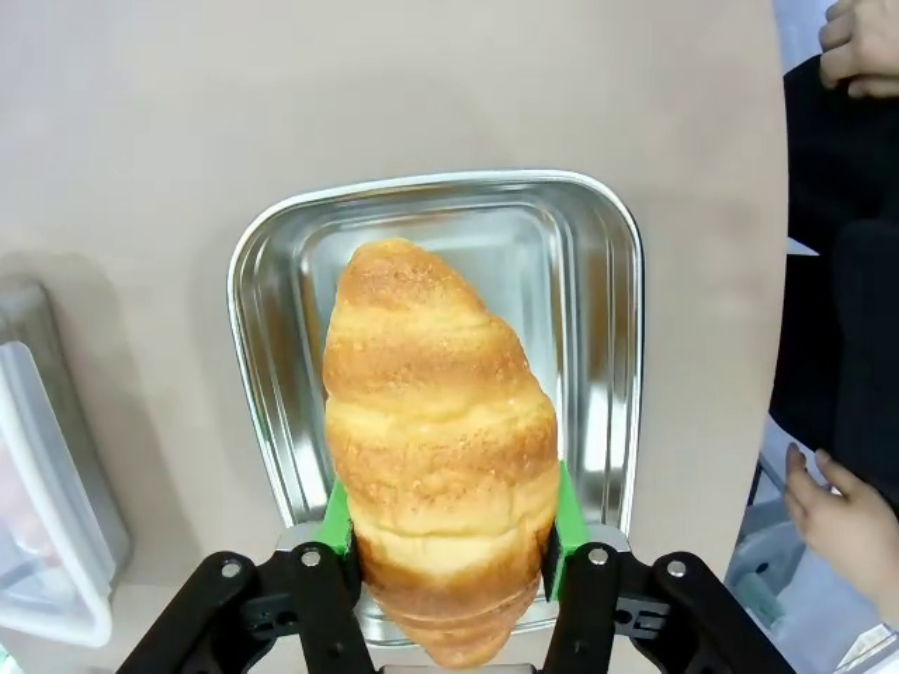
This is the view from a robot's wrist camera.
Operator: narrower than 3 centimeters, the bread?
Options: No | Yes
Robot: No
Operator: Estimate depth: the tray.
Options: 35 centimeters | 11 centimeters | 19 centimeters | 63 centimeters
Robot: 19 centimeters
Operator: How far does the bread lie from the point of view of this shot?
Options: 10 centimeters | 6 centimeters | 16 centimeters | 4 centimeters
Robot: 10 centimeters
